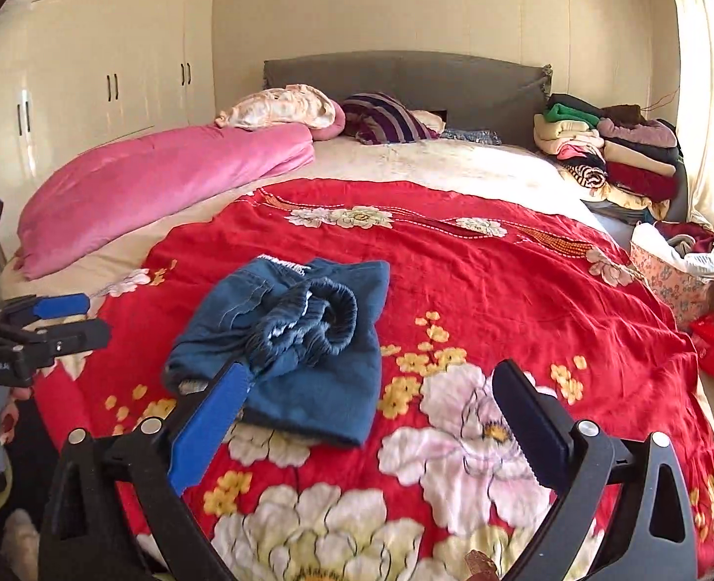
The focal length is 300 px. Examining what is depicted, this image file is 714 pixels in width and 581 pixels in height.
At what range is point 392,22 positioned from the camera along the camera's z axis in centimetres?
159.3

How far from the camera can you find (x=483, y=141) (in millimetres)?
1578

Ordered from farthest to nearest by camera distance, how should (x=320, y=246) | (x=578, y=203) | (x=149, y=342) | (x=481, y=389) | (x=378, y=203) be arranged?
1. (x=578, y=203)
2. (x=378, y=203)
3. (x=320, y=246)
4. (x=149, y=342)
5. (x=481, y=389)

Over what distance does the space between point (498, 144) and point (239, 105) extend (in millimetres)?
1466

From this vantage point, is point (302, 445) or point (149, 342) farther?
point (149, 342)

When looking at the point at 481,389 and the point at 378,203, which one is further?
the point at 378,203

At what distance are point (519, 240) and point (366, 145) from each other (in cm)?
110.9

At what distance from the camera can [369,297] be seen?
322 millimetres

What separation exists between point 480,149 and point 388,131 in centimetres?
48.7

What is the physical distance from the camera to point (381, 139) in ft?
4.622

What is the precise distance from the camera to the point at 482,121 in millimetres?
1664

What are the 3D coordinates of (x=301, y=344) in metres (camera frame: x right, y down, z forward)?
(-0.048, 0.047, 0.257)

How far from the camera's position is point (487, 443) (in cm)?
20.9

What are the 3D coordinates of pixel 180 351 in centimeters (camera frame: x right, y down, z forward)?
(-15.4, 5.4, 23.0)

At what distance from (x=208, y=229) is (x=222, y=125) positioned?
2.936 feet

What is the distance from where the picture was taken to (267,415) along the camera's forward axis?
219mm

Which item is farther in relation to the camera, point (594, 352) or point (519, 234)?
point (519, 234)

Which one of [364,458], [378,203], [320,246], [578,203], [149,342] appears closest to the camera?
[364,458]

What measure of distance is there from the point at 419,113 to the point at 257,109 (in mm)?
1046

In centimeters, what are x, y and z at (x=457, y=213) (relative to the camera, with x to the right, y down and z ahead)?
(20.8, -15.8, 59.2)

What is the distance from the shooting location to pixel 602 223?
46.66 inches

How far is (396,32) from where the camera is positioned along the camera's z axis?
1.638 meters

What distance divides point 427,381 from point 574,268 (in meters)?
0.329
